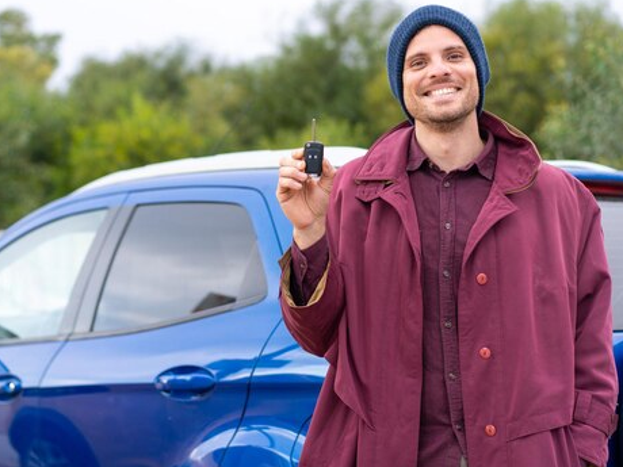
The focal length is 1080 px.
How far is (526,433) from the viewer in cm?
225

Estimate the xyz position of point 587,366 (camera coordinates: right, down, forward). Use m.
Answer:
(0.60, 0.29, 2.39)

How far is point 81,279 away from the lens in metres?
3.92

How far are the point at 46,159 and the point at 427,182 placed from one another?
25792mm

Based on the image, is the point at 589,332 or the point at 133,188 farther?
the point at 133,188

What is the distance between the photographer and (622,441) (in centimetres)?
264

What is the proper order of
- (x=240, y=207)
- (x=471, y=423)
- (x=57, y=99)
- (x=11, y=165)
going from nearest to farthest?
(x=471, y=423)
(x=240, y=207)
(x=11, y=165)
(x=57, y=99)

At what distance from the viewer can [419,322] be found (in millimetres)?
2346

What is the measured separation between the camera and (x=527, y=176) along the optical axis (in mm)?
2410

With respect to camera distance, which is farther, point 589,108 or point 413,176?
point 589,108

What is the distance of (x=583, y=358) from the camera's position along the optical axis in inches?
94.4

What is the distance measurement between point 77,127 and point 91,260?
23770 millimetres

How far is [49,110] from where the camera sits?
27.4 metres

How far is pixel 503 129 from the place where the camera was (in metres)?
2.55

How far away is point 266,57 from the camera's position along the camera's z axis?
40611mm

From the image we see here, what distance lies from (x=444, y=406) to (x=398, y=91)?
772 millimetres

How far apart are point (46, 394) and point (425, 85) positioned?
1.93 m

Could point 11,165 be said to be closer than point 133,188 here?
No

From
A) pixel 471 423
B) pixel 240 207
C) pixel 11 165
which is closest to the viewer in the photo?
pixel 471 423

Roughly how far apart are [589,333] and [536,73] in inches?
1389

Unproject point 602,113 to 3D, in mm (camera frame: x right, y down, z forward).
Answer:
(2957, -1228, 11115)

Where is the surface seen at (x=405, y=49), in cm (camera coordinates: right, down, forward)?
(22, -44, 257)

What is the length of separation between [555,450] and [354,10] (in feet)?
129
